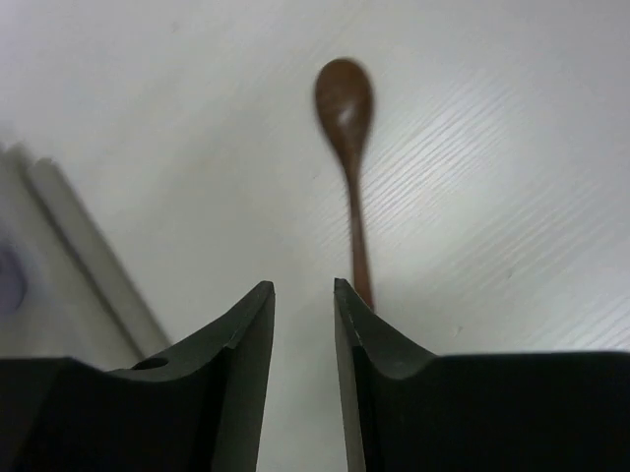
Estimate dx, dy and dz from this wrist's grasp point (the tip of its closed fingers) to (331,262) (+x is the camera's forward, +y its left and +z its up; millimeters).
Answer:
(67, -13, 6)

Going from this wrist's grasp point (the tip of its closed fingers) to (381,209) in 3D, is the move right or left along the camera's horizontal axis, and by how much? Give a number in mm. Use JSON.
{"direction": "right", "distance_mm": 40}

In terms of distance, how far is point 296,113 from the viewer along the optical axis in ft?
0.73

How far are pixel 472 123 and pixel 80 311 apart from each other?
26.7 centimetres

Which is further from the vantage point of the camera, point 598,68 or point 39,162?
point 39,162

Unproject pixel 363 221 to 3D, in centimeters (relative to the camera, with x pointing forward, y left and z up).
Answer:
(21.2, -2.5, 0.9)

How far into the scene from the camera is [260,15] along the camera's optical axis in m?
0.23

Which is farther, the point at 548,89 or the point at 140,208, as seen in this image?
the point at 140,208

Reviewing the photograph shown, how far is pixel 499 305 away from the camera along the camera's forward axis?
19.3cm

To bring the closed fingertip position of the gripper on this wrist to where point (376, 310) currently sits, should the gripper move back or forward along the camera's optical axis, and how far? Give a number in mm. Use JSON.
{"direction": "forward", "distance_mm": 60}

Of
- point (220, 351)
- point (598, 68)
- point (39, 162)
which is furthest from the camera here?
point (39, 162)

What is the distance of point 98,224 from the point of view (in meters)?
0.26

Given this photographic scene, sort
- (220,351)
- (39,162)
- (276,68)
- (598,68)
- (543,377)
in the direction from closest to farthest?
(543,377), (220,351), (598,68), (276,68), (39,162)

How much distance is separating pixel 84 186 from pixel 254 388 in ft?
0.74

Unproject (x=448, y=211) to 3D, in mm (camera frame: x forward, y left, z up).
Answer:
(200, -68, 14)

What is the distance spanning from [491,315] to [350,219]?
87 millimetres

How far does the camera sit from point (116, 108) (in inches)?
10.02

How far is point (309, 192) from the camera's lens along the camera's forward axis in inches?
8.64

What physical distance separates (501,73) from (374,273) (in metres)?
0.12

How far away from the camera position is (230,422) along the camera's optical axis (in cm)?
7.5

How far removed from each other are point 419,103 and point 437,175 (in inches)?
1.55

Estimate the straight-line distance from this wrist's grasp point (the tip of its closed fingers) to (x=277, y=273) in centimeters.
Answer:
7.7

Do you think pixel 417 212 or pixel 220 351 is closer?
pixel 220 351

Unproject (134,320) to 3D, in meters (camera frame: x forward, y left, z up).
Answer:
(0.247, 0.117, -0.052)

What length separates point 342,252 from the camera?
214 millimetres

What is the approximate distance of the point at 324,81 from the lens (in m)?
0.21

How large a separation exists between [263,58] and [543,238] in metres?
0.18
